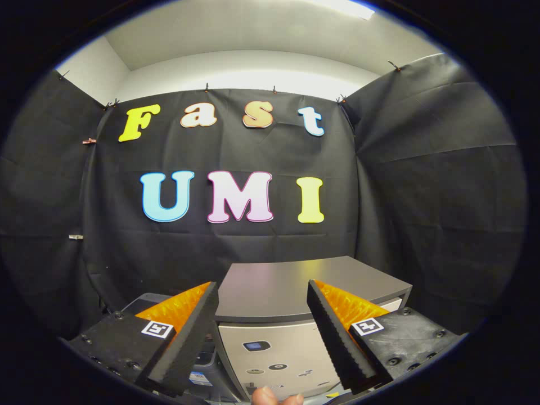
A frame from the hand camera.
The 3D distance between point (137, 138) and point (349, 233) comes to 1516 mm.
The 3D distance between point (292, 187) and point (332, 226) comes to 359 mm.
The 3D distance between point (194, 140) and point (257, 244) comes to 784 mm.
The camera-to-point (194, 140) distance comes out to 980 mm.
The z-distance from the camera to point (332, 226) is 1048 mm.
